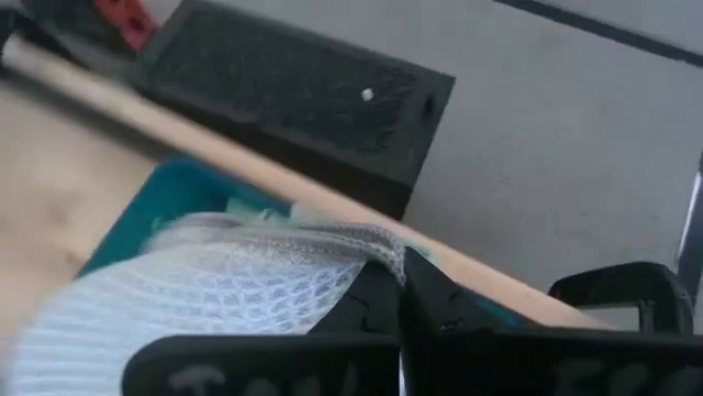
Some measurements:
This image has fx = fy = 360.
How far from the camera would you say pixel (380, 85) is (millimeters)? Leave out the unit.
656

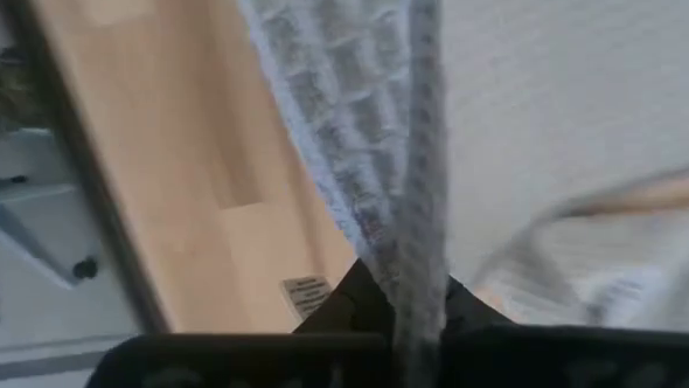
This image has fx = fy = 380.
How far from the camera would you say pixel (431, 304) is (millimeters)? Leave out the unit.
68

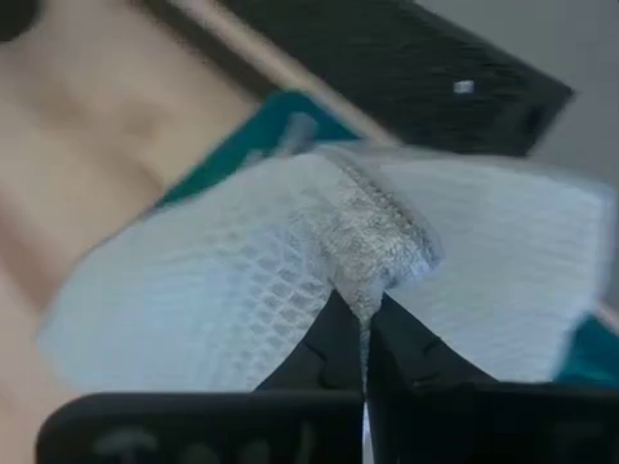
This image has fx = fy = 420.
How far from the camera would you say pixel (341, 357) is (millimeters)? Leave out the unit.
69

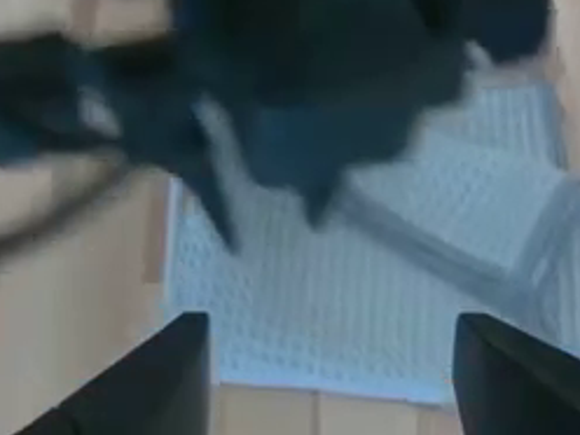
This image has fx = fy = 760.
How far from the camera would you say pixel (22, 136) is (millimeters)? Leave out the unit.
211

